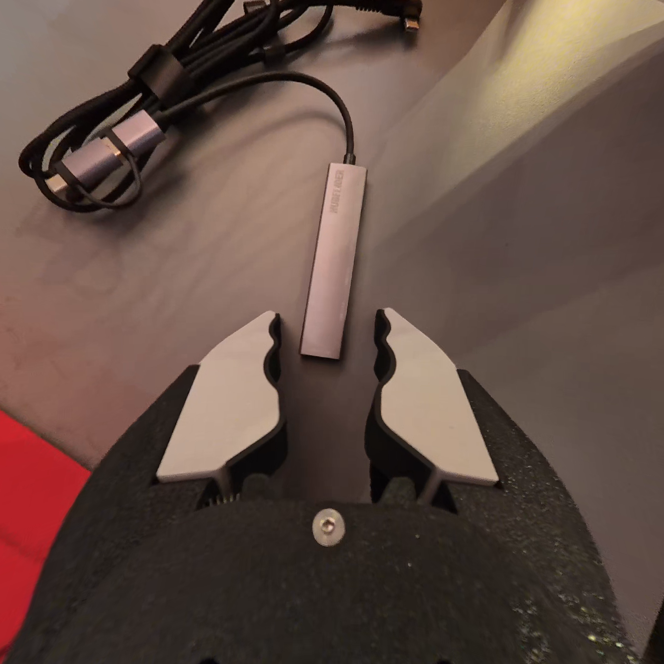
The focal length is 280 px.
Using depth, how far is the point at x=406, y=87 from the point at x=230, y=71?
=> About 10.5 cm
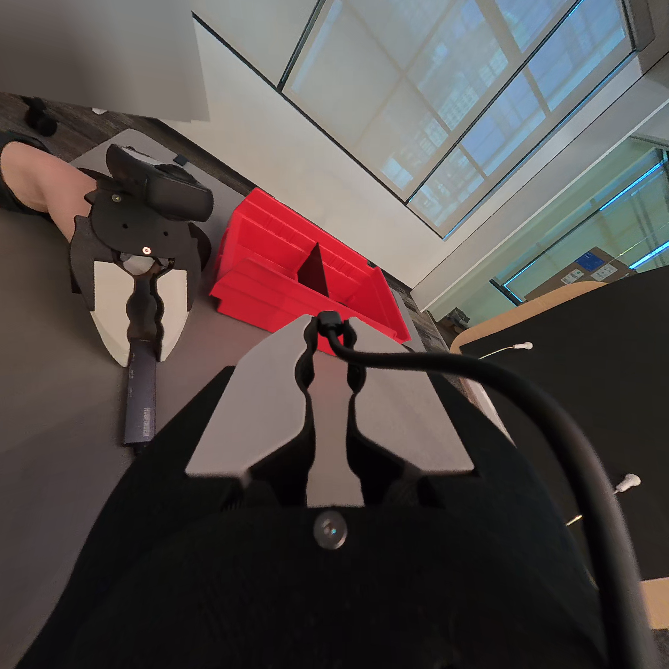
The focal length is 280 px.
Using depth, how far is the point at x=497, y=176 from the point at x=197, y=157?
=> About 295.2 cm
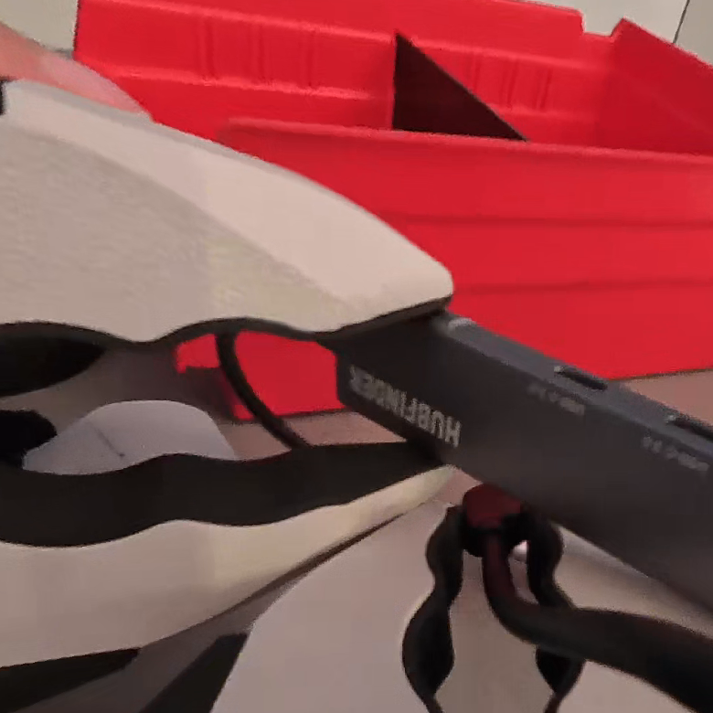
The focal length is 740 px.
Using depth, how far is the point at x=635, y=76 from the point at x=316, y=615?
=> About 43.6 cm
